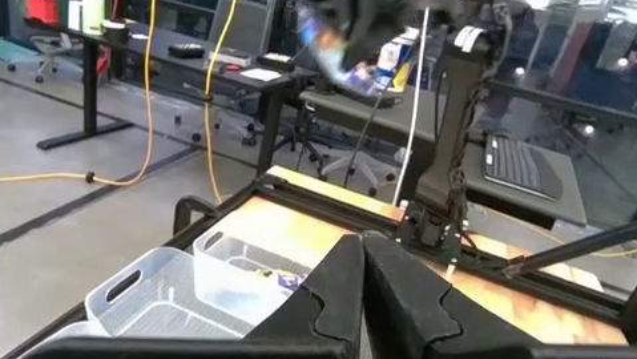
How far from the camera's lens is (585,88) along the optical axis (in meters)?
3.212

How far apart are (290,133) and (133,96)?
1581 mm

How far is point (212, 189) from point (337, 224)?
1.975 metres

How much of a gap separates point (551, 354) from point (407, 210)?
86.9cm

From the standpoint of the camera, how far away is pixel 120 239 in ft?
6.778

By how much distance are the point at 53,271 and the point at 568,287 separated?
1.862 m

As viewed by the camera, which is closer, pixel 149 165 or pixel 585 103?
pixel 149 165

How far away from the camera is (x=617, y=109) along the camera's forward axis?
3197mm

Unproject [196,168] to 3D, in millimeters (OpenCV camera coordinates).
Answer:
(-842, -79, 2947)

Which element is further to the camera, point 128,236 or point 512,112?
point 512,112

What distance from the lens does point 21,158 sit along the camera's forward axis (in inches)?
99.80

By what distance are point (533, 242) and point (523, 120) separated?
8.644ft

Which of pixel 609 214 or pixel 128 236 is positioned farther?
pixel 609 214

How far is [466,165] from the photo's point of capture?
3.875ft

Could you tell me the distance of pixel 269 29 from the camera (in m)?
3.351

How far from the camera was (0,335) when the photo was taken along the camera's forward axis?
145.9cm

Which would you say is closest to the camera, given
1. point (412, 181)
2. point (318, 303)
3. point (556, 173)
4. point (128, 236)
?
point (318, 303)

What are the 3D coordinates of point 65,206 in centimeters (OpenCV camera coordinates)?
(-131.8, 14.1, 221.4)

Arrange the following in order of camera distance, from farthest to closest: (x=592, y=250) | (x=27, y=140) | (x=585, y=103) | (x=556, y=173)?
(x=585, y=103) → (x=27, y=140) → (x=556, y=173) → (x=592, y=250)

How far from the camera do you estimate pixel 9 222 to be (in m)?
1.999

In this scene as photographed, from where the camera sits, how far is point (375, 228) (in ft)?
2.894

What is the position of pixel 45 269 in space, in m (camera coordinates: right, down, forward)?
(-1.149, 0.378, 1.788)

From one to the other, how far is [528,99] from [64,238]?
325.6cm
